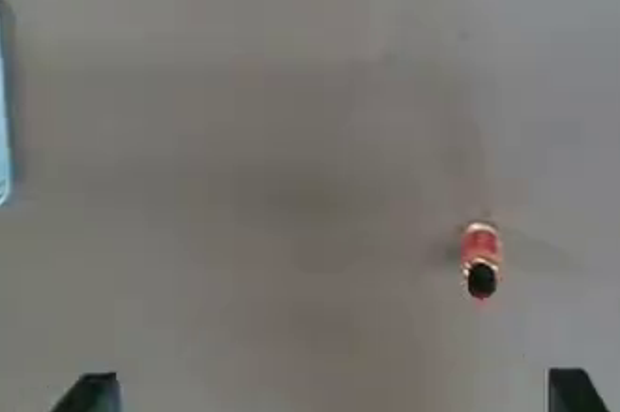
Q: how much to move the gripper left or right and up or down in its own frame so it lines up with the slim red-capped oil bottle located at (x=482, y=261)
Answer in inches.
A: Right 3 inches, down 4 inches.
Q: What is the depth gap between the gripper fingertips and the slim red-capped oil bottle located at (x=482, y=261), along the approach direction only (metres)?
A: 0.41 metres.
